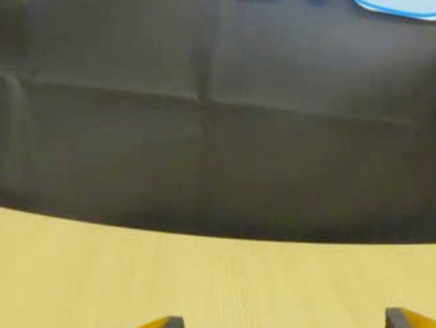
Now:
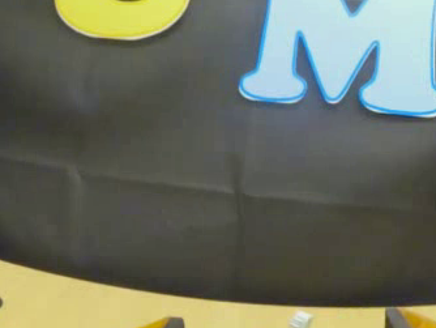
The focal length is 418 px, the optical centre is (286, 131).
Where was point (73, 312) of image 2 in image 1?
[4, 250]
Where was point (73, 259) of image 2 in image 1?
[14, 188]
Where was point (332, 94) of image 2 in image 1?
out of view
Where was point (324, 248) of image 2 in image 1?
[303, 172]
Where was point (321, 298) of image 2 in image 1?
[299, 232]
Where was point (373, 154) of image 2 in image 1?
[364, 58]
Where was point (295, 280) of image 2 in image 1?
[269, 209]
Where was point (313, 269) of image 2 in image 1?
[291, 197]
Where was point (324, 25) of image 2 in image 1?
out of view
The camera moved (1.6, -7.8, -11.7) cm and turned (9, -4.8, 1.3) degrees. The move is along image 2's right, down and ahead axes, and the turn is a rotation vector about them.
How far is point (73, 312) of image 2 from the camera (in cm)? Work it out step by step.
Match in image 1: (4, 250)
Lens distortion: too large to triangulate
Depth by eye: about 53.8 cm
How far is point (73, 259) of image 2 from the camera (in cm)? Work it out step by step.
Match in image 1: (14, 188)
Lens distortion: too large to triangulate
Depth by eye: about 75.2 cm
